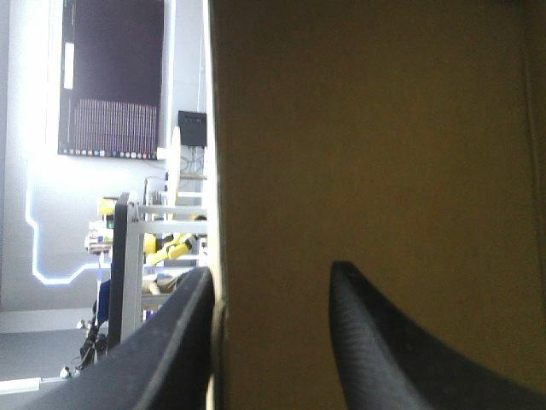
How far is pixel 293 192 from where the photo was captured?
0.530 feet

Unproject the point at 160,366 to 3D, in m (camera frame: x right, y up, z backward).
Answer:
(-0.018, -0.030, -0.070)

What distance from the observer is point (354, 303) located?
93 mm

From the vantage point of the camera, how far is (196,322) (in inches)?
3.56

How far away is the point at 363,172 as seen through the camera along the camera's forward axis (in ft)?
0.562

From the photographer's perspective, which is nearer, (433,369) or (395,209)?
(433,369)

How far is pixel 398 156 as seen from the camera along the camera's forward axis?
6.95 inches

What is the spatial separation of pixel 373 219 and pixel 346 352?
80mm

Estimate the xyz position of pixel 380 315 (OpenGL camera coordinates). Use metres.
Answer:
(0.023, -0.027, -0.087)

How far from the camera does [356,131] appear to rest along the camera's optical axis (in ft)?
0.564

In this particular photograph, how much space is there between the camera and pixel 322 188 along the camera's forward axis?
0.543ft

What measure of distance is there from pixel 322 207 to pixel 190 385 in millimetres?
93

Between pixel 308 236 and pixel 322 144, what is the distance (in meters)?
0.036

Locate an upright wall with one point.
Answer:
[384,129]

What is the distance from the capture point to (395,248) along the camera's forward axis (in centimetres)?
17.3

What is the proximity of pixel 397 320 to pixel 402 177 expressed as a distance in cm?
10.0

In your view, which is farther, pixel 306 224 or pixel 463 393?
pixel 306 224

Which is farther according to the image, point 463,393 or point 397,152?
point 397,152
